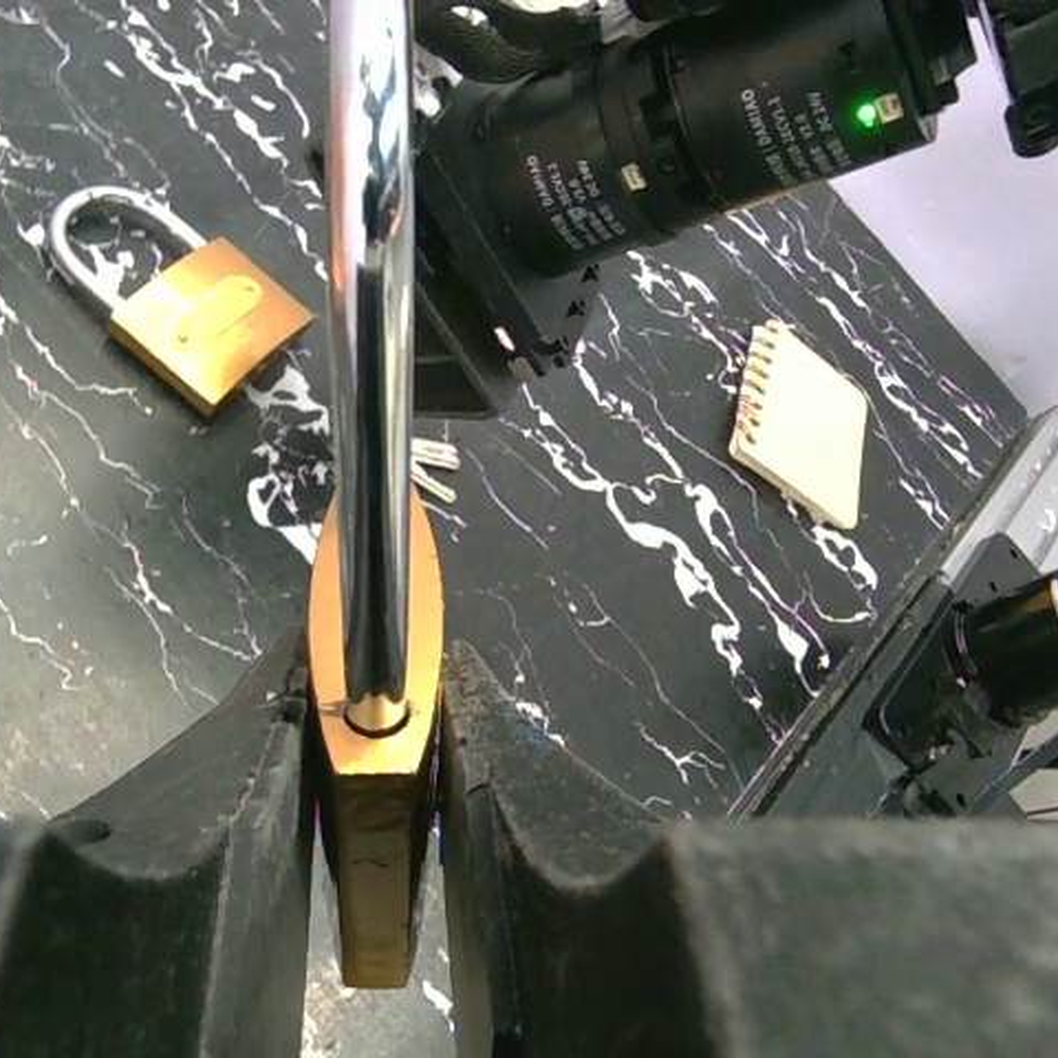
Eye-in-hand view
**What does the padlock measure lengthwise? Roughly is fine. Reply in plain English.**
0.10 metres or so.

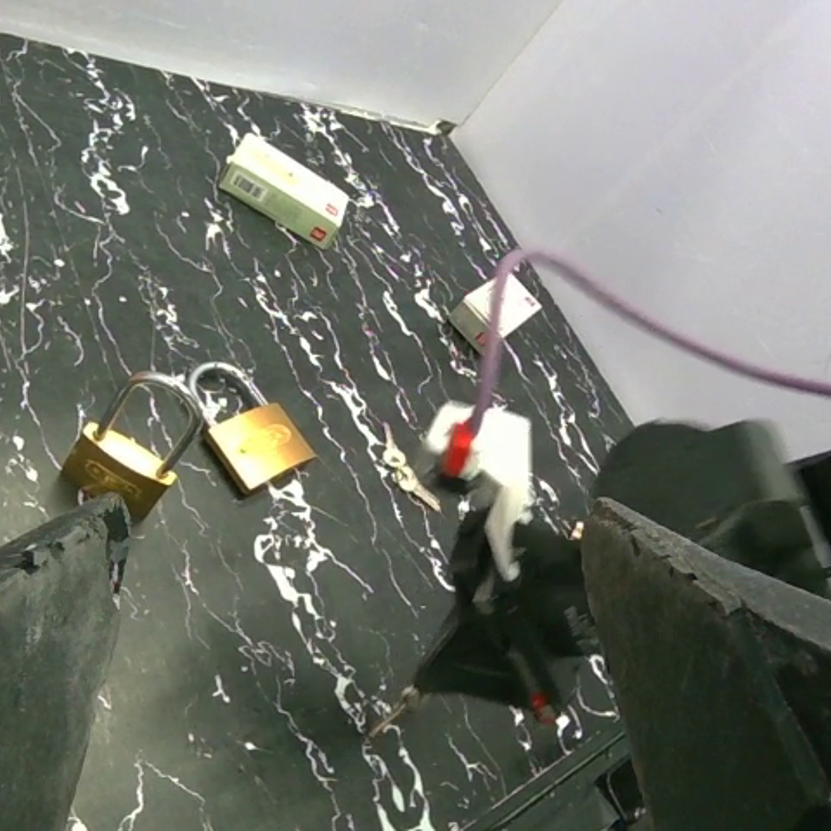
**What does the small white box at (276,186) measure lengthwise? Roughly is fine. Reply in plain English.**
0.11 metres or so.

